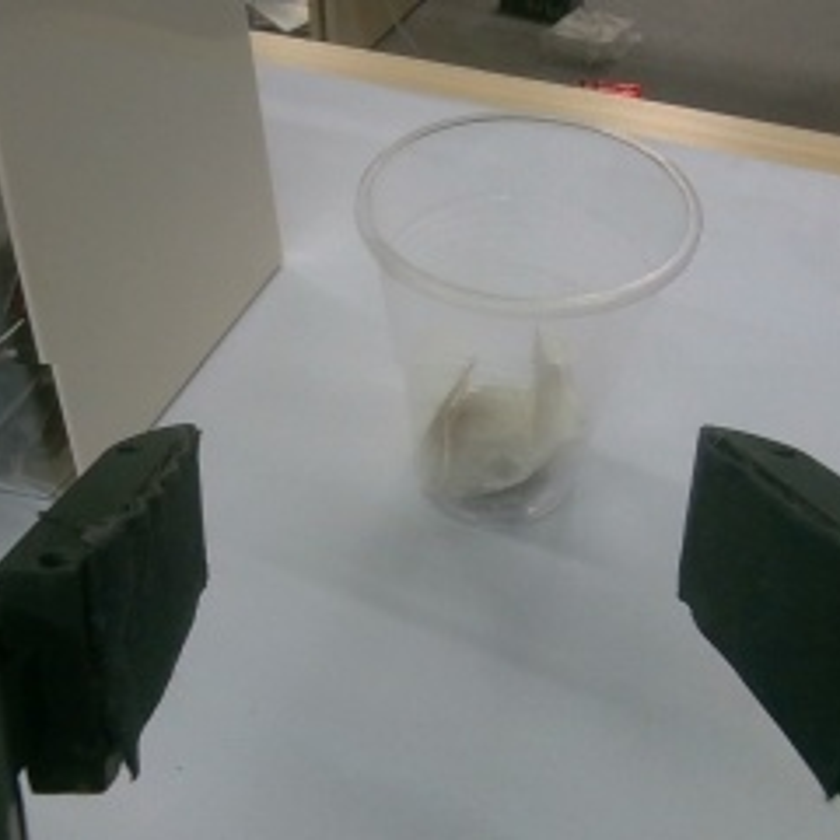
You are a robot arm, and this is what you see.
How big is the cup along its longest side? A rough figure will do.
The actual length of the cup is close to 3 inches.
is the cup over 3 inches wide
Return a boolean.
false
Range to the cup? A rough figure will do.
Judging by eye, the cup is 8 inches from the camera.
